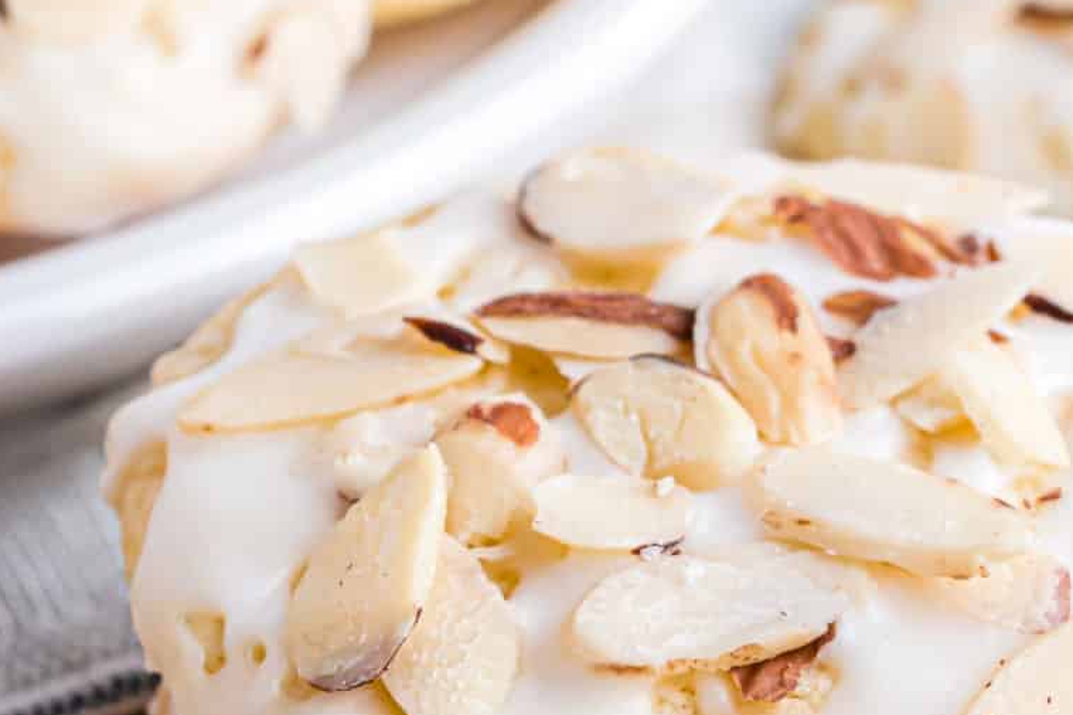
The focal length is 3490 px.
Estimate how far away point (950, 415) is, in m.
0.195
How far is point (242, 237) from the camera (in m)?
0.222
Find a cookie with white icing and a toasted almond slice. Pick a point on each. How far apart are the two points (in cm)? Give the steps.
Cookie with white icing: pixel (739, 565), depth ≈ 18.6 cm
Toasted almond slice: pixel (320, 388), depth ≈ 19.6 cm
Difference in the image plane ≈ 2.6 cm
Depth difference = 19.6 - 18.6 = 1.0 cm
Straight-line distance = √(difference in the image plane² + depth difference²) = √(2.6² + 1.0²) = 2.8 cm
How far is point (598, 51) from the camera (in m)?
0.241
